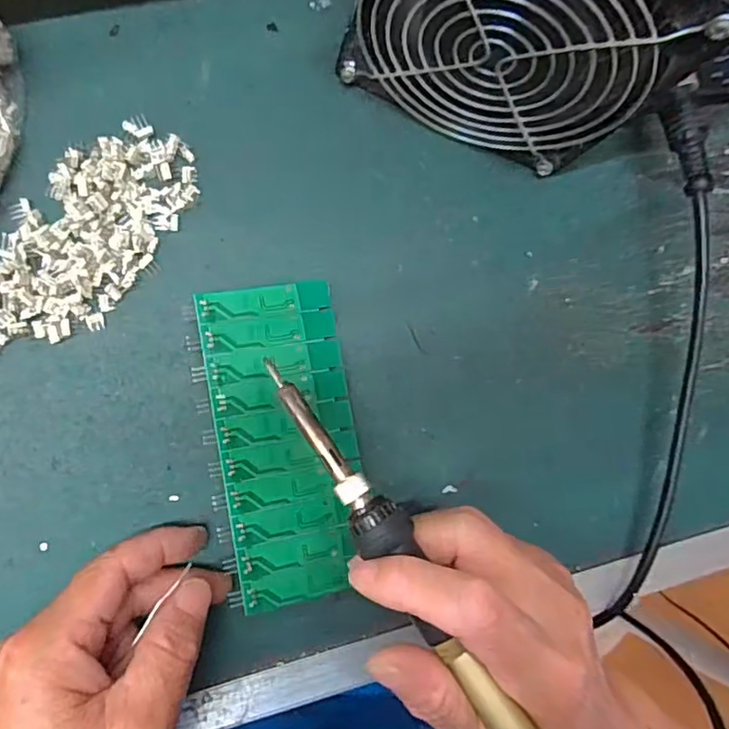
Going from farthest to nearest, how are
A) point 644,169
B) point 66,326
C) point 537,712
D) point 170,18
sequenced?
point 644,169
point 170,18
point 66,326
point 537,712

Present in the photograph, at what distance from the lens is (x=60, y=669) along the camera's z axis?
0.182m

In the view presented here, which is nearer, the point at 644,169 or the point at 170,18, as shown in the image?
the point at 170,18

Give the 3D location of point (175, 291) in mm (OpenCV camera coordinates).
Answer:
(-89, -34, 264)

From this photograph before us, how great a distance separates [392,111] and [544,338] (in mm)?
134

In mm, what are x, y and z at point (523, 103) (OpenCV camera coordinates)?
(63, -109, 259)

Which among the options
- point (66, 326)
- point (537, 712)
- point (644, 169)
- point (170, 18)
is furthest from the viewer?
point (644, 169)

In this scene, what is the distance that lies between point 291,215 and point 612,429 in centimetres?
18.9

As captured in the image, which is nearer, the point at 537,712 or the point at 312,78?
the point at 537,712

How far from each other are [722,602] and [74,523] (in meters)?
1.255

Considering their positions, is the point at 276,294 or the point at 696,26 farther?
the point at 276,294

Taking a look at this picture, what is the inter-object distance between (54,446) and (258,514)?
97mm

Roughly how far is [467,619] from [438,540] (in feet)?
0.114

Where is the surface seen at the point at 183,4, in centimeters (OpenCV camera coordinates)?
(-8.9, -17.3, 27.6)

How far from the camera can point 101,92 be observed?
26.5 centimetres

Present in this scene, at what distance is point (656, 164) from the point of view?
1.059 ft

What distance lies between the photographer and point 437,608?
19.2cm

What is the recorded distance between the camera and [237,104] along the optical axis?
0.919ft

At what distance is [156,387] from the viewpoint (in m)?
0.260

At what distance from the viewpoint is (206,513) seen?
0.258 metres

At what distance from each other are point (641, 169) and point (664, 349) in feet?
0.301

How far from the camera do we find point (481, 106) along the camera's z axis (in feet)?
0.885

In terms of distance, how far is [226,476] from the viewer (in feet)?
0.811
